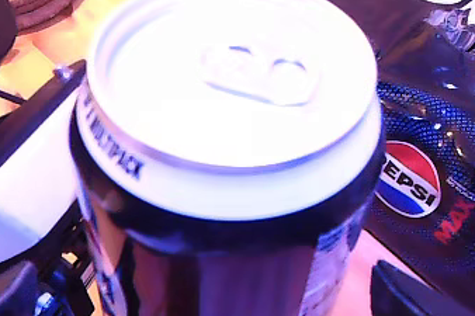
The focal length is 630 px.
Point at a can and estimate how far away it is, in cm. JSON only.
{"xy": [226, 129], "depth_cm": 11.3}
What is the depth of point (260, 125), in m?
0.113
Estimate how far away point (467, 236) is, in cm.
42.7
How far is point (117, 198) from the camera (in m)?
0.118
